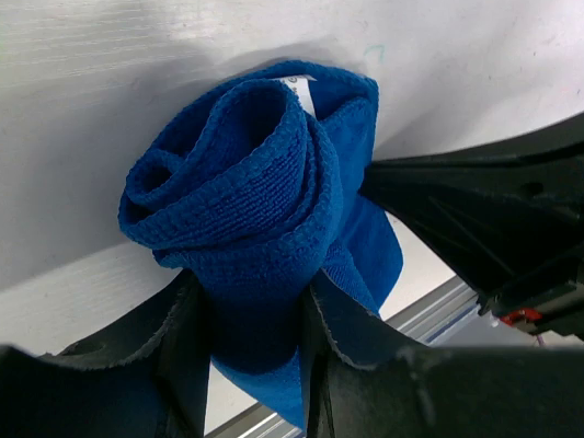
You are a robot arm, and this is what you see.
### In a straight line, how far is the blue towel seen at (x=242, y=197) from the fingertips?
~5.2 cm.

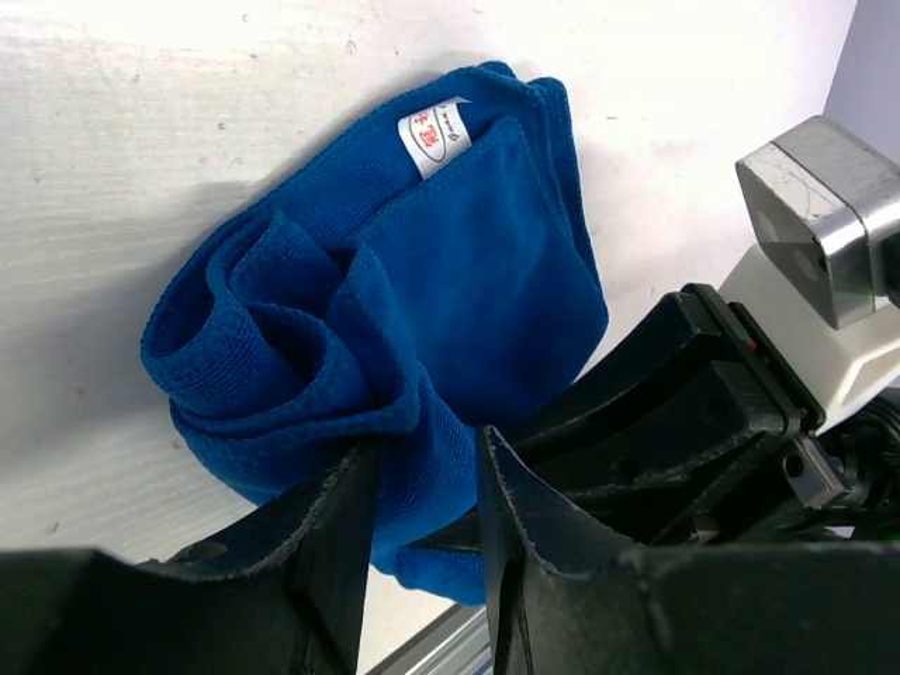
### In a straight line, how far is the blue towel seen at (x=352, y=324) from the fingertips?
~3.5 cm.

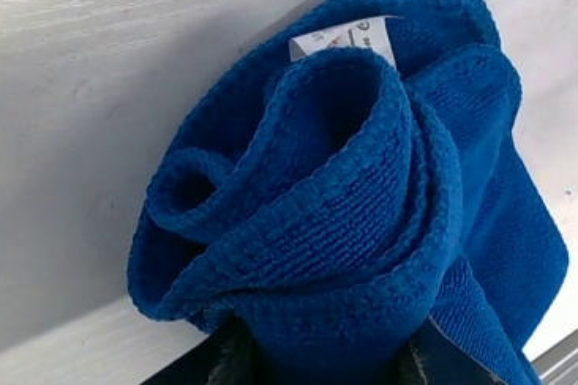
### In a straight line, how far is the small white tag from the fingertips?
~6.0 cm.

